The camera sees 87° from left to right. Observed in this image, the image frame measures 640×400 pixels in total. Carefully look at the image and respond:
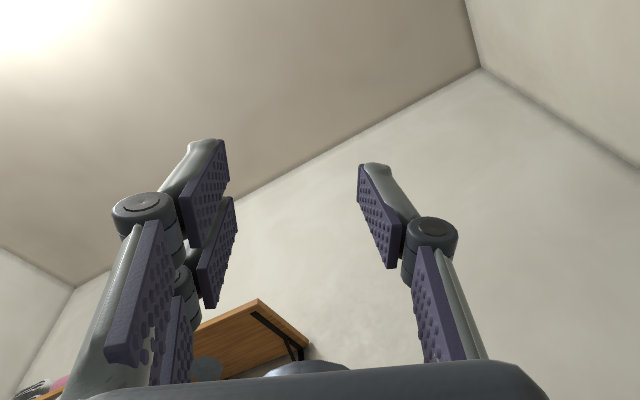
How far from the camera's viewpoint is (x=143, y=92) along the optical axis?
1487mm

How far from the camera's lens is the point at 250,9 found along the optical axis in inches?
52.34

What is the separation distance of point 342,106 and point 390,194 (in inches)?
61.42

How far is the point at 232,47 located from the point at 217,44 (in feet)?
0.20

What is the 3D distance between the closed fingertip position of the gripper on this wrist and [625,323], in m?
0.86

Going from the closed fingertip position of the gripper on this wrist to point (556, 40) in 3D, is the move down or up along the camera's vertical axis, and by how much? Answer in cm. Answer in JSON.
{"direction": "up", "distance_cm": 44.5}

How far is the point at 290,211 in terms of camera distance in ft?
5.09

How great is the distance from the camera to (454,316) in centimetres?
7.3

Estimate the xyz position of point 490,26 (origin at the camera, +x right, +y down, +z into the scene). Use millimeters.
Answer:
(644, -655, 1275)

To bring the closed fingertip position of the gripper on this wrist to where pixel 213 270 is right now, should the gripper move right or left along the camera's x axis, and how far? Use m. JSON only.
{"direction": "left", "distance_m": 0.026}

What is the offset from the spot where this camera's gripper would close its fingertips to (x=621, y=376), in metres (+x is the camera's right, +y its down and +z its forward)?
(0.572, 0.328, 0.498)

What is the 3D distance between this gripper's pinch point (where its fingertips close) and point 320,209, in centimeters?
131.5

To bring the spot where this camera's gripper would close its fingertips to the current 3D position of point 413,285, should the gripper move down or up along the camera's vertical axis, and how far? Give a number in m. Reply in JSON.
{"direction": "down", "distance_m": 0.023}

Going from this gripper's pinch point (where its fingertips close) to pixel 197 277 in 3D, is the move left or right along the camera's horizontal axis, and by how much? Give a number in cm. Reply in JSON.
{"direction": "left", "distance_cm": 3.0}

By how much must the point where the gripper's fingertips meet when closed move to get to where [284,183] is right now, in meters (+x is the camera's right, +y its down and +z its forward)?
(-0.175, -0.088, 1.621)

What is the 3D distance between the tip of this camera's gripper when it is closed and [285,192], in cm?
156.5

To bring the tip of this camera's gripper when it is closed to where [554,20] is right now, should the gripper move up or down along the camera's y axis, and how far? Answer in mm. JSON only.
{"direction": "up", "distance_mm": 483}

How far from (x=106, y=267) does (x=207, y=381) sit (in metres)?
2.52

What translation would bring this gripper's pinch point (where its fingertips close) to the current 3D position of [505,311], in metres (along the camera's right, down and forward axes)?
(0.453, 0.264, 0.674)

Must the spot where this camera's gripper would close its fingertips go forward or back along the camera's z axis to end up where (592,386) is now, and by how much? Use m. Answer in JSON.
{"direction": "forward", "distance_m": 0.509}
